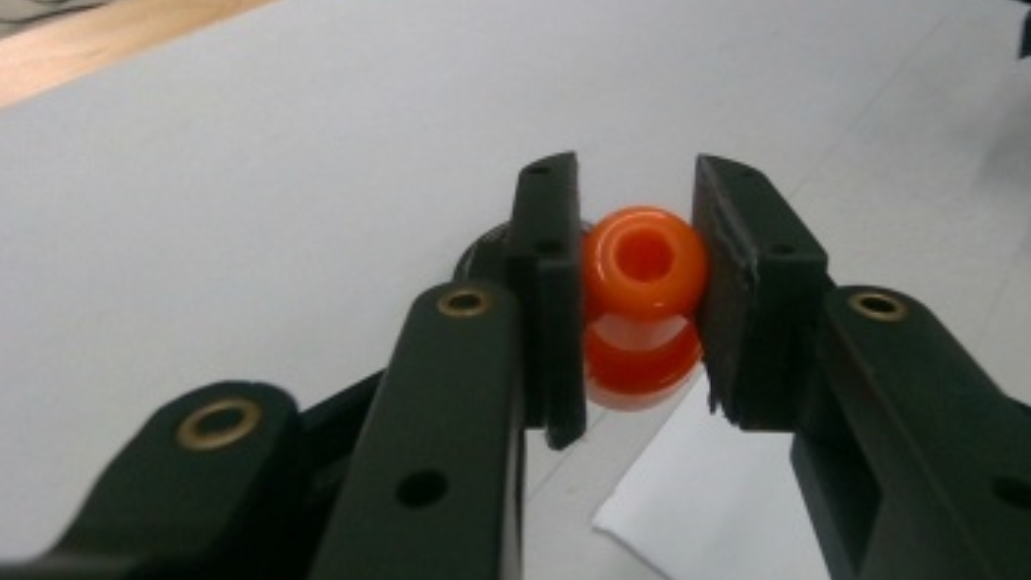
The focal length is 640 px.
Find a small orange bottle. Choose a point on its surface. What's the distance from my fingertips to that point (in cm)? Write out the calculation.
Where the fingertips would meet: at (620, 243), depth ≈ 10.8 cm
Small orange bottle: at (646, 266), depth ≈ 10.5 cm
Forward = object depth − fingertip depth = 10.5 − 10.8 = -0.3 cm
Right of the fingertips ≈ 0.4 cm
Down from the fingertips ≈ 0.4 cm
Total distance = √(forward² + right² + down²) = √((-0.3)² + 0.4² + 0.4²) = 0.6 cm
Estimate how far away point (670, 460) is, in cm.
20.1
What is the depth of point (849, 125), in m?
0.325
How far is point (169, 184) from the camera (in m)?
0.260
